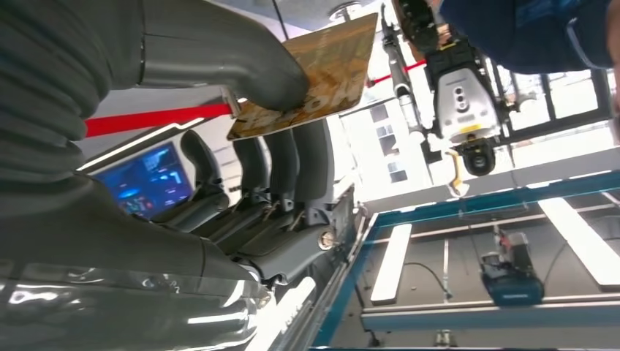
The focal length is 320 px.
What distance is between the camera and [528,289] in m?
1.81

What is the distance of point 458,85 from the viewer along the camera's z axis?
5.708ft

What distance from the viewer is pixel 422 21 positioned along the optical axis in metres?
1.81

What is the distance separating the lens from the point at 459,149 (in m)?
1.89

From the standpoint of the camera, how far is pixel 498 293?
187.6 centimetres

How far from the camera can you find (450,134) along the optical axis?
1.81m

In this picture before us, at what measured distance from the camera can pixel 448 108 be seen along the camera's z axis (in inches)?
70.41
